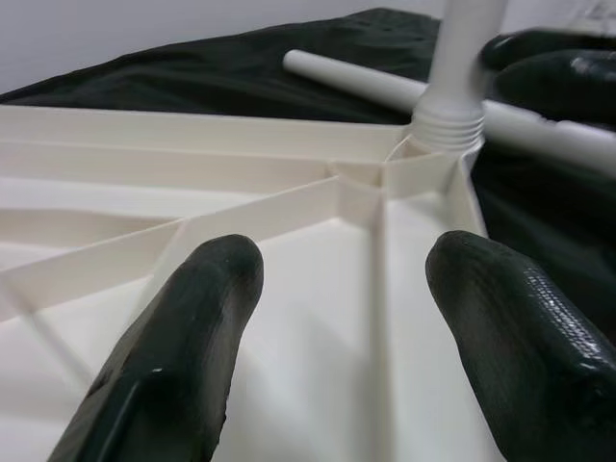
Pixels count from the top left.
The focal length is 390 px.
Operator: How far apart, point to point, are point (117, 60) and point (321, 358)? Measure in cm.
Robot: 43.0 centimeters
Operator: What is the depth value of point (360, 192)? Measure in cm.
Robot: 25.4 centimeters
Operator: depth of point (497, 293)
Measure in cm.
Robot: 6.8 centimeters
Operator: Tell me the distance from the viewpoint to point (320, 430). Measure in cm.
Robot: 15.4 centimeters
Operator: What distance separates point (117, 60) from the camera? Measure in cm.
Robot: 44.0 centimeters
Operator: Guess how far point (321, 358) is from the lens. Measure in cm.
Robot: 17.8 centimeters
